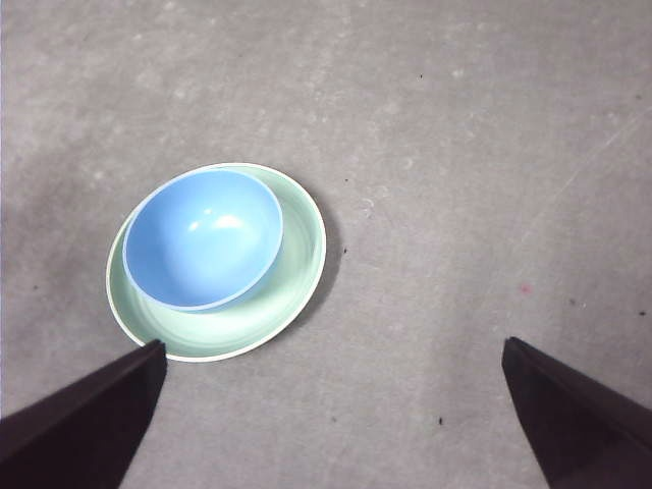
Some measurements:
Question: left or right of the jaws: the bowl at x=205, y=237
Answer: Left

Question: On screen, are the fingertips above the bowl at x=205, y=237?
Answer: No

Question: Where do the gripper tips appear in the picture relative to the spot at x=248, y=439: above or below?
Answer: Above

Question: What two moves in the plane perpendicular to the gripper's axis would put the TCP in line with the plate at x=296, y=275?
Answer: 0.035 metres to the left and 0.109 metres down

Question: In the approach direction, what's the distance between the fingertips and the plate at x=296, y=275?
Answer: About 0.279 metres

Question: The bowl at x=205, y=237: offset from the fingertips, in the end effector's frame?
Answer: 0.127 metres to the left, 0.086 metres down and 0.318 metres forward

